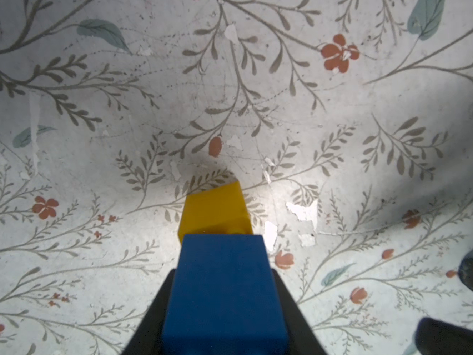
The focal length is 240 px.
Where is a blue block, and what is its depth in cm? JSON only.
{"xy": [224, 321], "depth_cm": 6.4}
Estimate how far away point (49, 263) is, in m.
0.14
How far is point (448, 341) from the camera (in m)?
0.10
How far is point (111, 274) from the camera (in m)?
0.15
